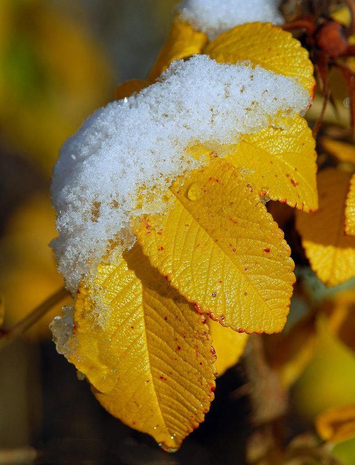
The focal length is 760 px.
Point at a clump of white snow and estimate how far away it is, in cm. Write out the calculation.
Location: (154, 151)
Edge pixels: (53, 241), (260, 67)
Size in pixels = sqrt((260 - 53)^2 + (241 - 67)^2) = 270 px
Real size ≈ 4.3 cm
Depth = focal length * real size / size in pixels = 760 * 4.3 / 270 = 12.1 cm
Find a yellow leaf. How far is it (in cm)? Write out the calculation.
Location: (145, 349)
Edge pixels: (101, 264), (183, 438)
Size in pixels = sqrt((183 - 101)^2 + (438 - 264)^2) = 192 px
Real size ≈ 3.0 cm
Depth = focal length * real size / size in pixels = 760 * 3.0 / 192 = 11.9 cm
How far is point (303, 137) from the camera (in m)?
0.12
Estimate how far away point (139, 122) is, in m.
0.12
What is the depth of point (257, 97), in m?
0.12
